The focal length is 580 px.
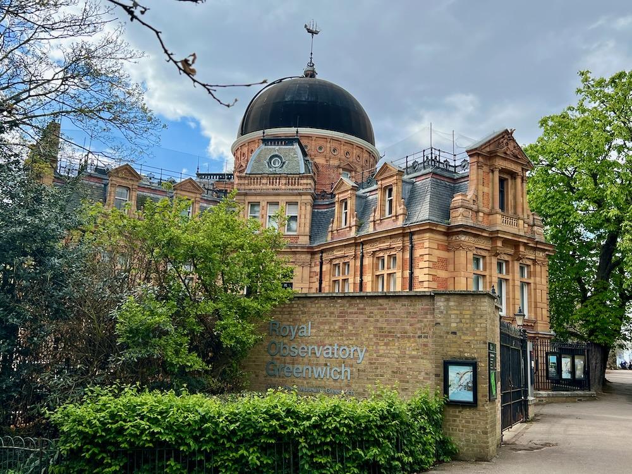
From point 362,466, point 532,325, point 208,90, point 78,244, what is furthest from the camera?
point 532,325

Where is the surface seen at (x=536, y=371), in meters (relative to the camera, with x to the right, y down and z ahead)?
(10.54, 6.44, 27.75)

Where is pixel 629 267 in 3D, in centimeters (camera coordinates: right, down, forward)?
(1485, 142, 2753)

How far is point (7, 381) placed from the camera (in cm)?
1326

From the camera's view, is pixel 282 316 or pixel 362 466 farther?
pixel 282 316

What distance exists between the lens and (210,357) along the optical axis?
16422 millimetres

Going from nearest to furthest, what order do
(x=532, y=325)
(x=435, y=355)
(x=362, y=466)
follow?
1. (x=362, y=466)
2. (x=435, y=355)
3. (x=532, y=325)

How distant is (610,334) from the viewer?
31.4m

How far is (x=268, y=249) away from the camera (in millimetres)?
17500

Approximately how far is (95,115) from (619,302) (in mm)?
30905

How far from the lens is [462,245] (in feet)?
88.9

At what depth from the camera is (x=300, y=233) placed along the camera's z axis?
34562 mm

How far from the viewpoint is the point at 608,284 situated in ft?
106

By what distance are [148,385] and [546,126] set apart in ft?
95.6

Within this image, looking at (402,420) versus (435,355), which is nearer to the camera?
(402,420)

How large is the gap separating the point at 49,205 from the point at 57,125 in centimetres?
275

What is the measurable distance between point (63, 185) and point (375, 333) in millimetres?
9332

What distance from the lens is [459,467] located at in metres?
11.6

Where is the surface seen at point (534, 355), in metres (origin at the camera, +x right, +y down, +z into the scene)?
(10.21, 5.54, 27.19)

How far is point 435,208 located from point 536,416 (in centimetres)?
1064

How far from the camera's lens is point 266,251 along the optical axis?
17312mm

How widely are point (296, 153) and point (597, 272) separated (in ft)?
63.6

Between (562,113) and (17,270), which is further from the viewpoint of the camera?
(562,113)
